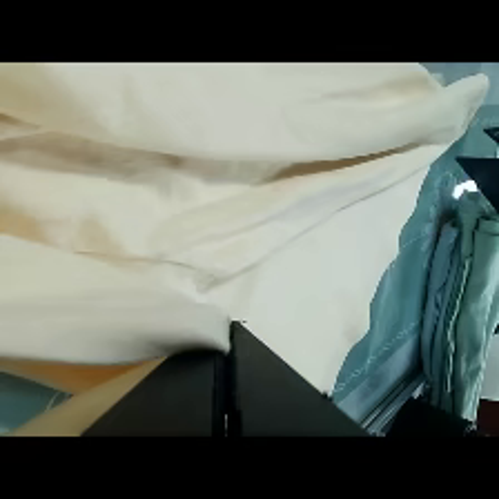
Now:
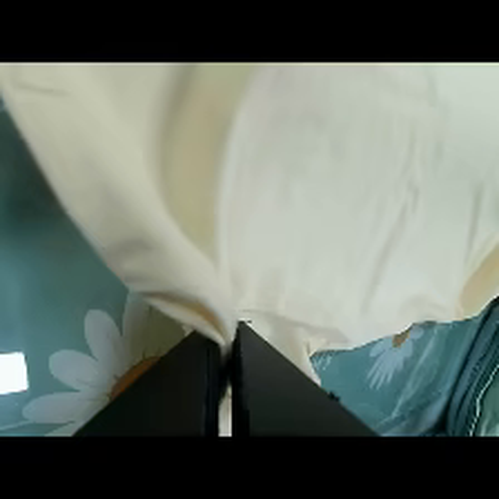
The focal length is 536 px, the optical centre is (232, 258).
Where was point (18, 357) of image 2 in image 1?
out of view
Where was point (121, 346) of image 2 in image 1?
out of view
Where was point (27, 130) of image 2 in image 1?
out of view
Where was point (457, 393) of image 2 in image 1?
[424, 330]
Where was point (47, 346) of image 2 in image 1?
out of view
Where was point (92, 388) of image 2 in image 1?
out of view
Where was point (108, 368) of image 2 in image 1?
out of view
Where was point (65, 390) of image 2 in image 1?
out of view
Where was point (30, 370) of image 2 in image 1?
out of view
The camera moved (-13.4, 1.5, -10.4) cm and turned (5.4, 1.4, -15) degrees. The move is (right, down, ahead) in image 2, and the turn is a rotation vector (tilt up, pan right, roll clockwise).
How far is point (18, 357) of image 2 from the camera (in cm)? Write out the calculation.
Same point in image 1: out of view, so can't triangulate
Depth by eye ≈ 19.5 cm
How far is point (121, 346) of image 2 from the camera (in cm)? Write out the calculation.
Same point in image 1: out of view, so can't triangulate
Depth by eye ≈ 23.2 cm
